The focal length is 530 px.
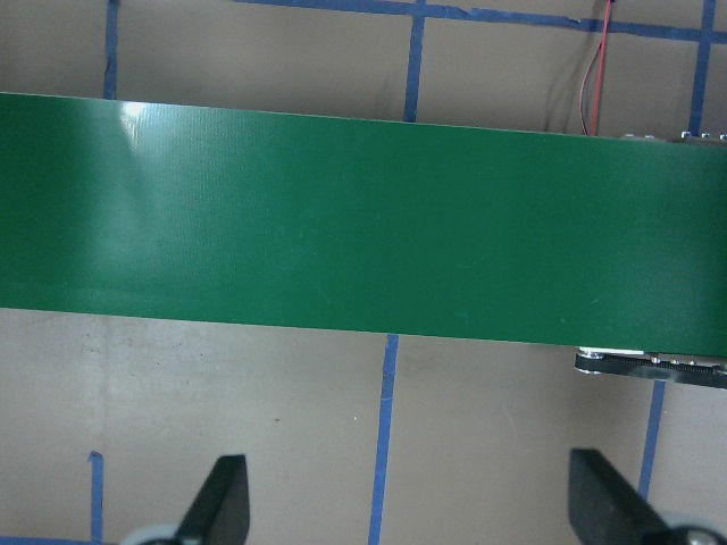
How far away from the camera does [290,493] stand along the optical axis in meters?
0.467

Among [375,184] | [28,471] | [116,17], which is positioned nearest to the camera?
[375,184]

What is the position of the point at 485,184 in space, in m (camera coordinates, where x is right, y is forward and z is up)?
(0.083, 0.364, 0.062)

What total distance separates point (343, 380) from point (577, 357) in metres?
0.193

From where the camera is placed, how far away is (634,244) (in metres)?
0.373

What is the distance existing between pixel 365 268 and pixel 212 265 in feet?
0.347

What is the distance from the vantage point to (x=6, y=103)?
34.9 cm

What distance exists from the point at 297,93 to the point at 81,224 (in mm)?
189

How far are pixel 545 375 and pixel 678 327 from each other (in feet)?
0.378

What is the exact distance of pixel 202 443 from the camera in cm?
45.9

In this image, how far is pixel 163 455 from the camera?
458 millimetres

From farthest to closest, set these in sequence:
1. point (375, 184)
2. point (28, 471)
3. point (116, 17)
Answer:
point (28, 471)
point (116, 17)
point (375, 184)

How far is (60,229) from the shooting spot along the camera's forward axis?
0.361 m

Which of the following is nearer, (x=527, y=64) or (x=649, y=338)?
(x=649, y=338)

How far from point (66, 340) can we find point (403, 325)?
289 mm

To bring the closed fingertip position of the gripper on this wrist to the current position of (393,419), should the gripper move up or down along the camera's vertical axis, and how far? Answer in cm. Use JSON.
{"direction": "down", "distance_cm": 6.9}

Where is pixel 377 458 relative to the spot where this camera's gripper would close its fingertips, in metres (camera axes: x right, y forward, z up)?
(-0.001, 0.304, -0.104)

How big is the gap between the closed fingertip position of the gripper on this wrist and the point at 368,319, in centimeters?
21.3

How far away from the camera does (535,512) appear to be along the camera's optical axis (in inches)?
18.66

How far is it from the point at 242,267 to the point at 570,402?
1.002 ft

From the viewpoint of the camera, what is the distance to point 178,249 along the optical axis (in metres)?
0.365

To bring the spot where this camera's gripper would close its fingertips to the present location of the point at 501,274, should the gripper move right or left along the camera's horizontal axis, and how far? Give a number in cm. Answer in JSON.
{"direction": "right", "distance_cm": 8.4}

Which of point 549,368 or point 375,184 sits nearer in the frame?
point 375,184

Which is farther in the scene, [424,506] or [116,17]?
[424,506]

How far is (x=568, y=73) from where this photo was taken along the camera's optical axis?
0.426 m

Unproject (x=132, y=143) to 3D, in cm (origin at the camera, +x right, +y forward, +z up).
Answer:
(-15.7, 35.6, 8.8)

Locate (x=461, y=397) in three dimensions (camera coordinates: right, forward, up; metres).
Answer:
(0.084, 0.459, -0.108)
